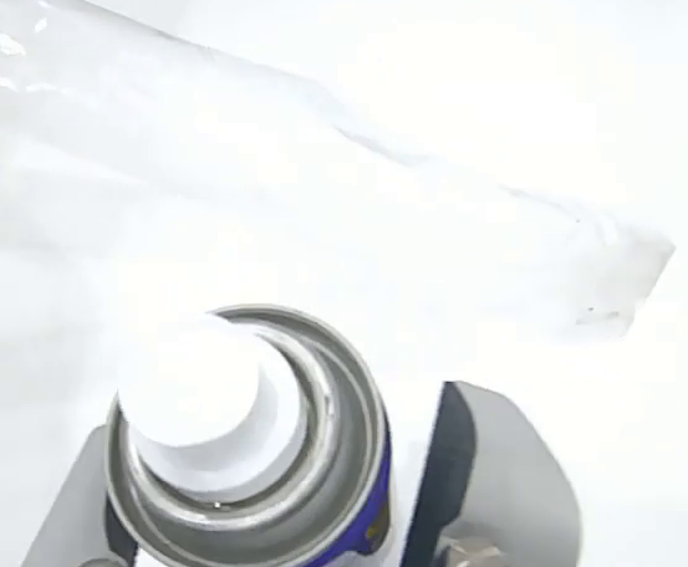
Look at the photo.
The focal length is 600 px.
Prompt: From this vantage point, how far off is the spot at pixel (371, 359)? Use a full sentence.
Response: From the viewpoint of this photo, the spot at pixel (371, 359) is 190 mm away.

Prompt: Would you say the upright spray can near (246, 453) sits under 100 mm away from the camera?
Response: Yes.

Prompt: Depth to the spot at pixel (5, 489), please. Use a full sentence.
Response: Relative to the camera, the spot at pixel (5, 489) sits at a depth of 183 mm.

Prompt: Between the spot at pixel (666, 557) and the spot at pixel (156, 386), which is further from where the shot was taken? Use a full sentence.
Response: When the spot at pixel (156, 386) and the spot at pixel (666, 557) are compared by camera distance, the farther is the spot at pixel (666, 557).

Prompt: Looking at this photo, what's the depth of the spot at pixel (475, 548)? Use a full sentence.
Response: From the lens, the spot at pixel (475, 548) is about 81 mm away.

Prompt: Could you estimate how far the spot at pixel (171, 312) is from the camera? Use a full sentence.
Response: The camera depth at the spot at pixel (171, 312) is 208 mm.

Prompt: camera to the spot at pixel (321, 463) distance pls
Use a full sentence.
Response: The spot at pixel (321, 463) has a depth from the camera of 75 mm.

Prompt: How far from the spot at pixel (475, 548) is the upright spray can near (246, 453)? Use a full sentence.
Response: The actual distance between the upright spray can near (246, 453) and the spot at pixel (475, 548) is close to 37 mm.

